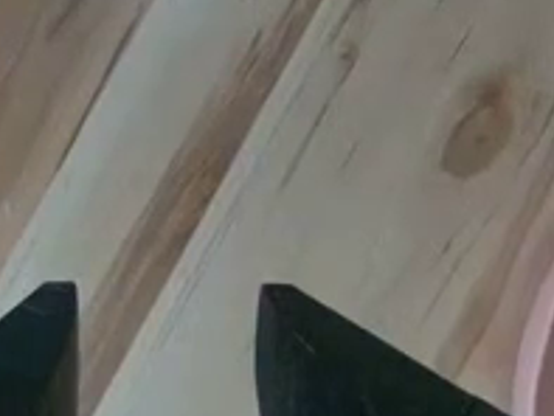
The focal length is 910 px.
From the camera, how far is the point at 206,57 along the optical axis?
0.878 ft

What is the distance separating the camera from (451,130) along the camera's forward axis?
0.974 feet

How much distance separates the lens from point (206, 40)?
0.877 feet

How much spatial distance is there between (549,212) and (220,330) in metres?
0.113

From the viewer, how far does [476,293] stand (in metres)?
0.304

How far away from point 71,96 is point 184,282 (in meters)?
0.064

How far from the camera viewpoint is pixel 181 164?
267 mm

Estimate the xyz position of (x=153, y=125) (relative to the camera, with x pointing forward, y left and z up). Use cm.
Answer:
(26.4, 3.6, 2.4)

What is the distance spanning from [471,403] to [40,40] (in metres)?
0.200

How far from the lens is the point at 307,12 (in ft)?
0.911

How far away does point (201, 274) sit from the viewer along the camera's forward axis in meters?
0.272

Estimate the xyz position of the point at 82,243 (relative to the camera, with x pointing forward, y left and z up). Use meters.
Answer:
(0.259, 0.056, -0.010)

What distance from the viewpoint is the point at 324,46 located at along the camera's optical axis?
0.280 meters

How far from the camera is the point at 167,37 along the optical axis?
26.3 centimetres

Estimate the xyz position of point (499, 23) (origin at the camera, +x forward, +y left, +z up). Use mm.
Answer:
(300, -67, 58)

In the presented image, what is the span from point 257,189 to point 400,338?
0.066 m

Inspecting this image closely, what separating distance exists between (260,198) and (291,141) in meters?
0.019

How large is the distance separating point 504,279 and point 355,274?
0.050 m
